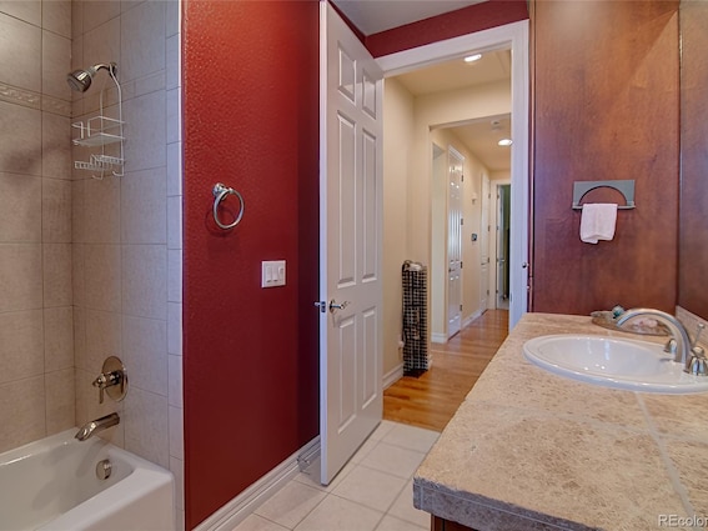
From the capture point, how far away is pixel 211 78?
143 cm

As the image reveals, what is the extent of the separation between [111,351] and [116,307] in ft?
0.64

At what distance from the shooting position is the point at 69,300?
1706 mm

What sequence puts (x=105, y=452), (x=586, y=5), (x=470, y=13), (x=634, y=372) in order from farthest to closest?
(x=470, y=13) > (x=586, y=5) > (x=105, y=452) > (x=634, y=372)

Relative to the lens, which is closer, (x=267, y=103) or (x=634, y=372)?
(x=634, y=372)

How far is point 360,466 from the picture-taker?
2.04 meters

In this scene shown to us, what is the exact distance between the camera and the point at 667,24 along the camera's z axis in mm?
1692

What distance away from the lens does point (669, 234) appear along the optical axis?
5.62ft

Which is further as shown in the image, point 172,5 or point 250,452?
point 250,452

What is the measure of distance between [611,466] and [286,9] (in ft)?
7.00

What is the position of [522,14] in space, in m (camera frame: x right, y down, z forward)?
(0.90, -1.34, 2.05)

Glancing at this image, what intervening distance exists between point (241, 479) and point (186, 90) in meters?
1.59

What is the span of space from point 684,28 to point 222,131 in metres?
1.94

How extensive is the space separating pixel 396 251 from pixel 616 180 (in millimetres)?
1877

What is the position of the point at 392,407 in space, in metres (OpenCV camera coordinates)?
(0.28, 1.06, 2.80)

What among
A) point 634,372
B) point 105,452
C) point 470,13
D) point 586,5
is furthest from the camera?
point 470,13

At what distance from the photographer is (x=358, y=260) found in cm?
217

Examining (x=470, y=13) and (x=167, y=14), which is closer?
(x=167, y=14)

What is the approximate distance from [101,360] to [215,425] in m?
0.61

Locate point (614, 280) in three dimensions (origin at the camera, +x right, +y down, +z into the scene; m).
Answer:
(1.22, 0.07, 1.81)

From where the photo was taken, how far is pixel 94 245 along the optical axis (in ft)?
5.31

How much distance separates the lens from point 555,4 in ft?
6.26

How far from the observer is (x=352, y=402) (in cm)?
212
